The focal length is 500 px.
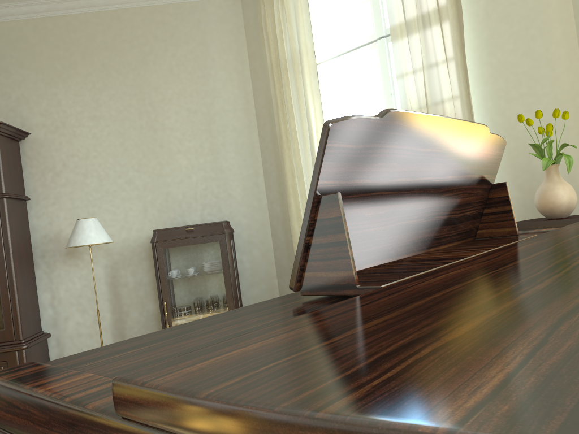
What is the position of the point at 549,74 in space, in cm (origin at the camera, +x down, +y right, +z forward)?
(-86, 158, 303)

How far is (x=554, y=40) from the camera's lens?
3004 mm

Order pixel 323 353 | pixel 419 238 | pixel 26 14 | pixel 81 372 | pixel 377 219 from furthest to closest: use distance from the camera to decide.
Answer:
pixel 26 14
pixel 419 238
pixel 377 219
pixel 81 372
pixel 323 353

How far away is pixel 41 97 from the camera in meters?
4.64

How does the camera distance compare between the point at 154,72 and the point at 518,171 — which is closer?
the point at 518,171

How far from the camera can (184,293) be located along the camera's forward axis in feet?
13.5

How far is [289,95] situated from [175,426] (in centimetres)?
411

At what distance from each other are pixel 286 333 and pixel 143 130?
4.58 m

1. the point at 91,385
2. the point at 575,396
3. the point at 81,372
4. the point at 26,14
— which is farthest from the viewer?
the point at 26,14

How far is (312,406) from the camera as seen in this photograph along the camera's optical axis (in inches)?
9.1

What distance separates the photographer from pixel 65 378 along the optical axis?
1.49 feet

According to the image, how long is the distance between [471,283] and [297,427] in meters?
0.35

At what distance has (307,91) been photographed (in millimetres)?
3995

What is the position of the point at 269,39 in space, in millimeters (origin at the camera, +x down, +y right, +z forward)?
(-1516, -166, 4275)

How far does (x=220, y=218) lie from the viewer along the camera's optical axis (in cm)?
469

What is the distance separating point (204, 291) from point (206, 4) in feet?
8.86

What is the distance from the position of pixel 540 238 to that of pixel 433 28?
2.72 metres

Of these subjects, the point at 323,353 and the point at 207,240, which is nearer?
the point at 323,353

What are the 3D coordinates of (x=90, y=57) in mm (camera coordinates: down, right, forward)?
(-1489, -1858, 4674)

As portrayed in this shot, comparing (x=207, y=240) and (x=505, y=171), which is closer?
(x=505, y=171)

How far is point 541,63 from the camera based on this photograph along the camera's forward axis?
10.0ft

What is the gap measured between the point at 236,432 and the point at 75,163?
485 centimetres

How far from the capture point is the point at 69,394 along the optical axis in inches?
15.7
